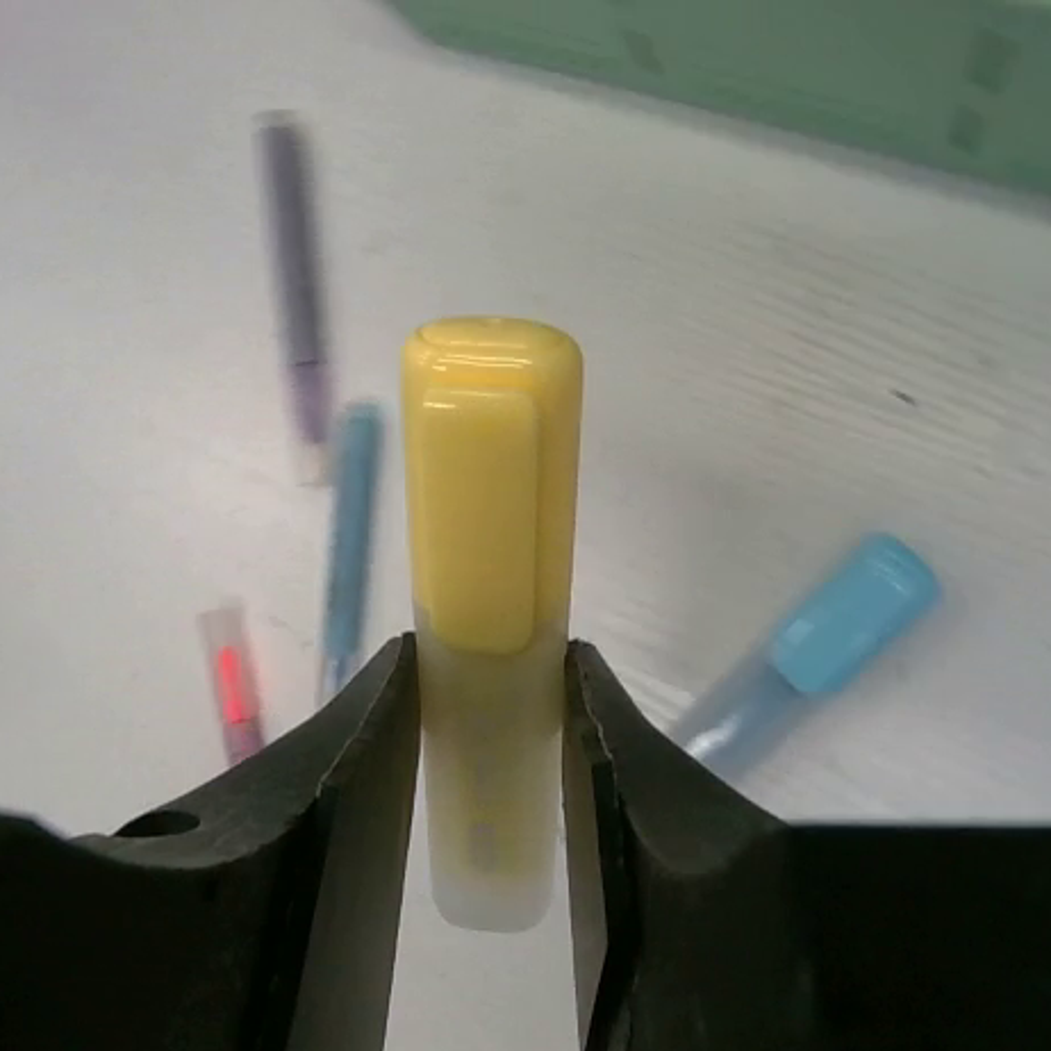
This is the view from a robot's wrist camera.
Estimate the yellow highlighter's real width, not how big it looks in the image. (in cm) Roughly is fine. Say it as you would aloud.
Two centimetres

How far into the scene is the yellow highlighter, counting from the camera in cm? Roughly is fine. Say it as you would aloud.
Eleven centimetres

